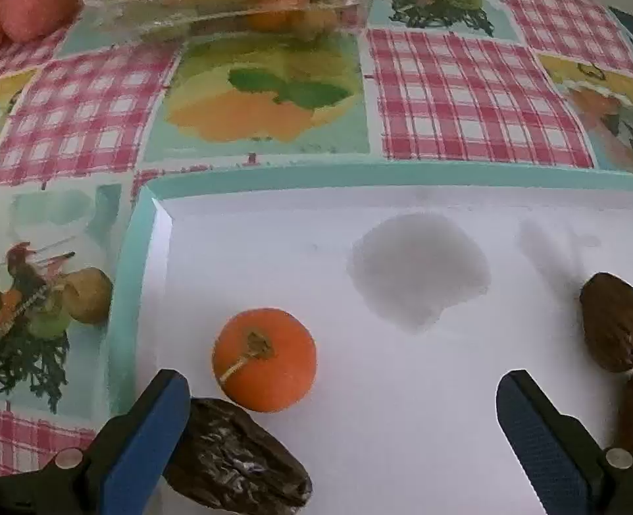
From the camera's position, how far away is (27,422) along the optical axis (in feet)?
0.472

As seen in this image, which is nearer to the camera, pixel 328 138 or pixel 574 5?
pixel 328 138

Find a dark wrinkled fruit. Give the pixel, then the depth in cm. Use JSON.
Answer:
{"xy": [237, 463], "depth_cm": 11.5}

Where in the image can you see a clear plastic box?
[237,2]

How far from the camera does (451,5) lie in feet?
0.830

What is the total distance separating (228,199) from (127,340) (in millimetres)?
70

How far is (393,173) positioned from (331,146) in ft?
0.145

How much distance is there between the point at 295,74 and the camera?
8.35 inches

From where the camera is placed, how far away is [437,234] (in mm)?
169

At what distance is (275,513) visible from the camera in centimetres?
11.4

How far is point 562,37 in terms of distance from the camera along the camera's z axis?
24.5 cm

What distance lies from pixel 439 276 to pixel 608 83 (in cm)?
22.9

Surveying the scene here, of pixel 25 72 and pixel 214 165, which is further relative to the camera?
pixel 25 72

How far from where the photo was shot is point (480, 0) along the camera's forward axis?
10.15 inches

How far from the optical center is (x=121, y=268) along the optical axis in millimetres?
137

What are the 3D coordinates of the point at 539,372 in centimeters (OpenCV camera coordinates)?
(9.3, 4.8, 14.6)

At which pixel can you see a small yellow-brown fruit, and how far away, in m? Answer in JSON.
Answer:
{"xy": [89, 295], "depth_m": 0.147}

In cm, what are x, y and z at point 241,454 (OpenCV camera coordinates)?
(-2.5, 6.3, 11.7)

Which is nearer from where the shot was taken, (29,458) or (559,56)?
(29,458)

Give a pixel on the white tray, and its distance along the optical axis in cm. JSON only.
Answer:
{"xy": [408, 186], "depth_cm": 16.2}

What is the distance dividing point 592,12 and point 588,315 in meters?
0.316
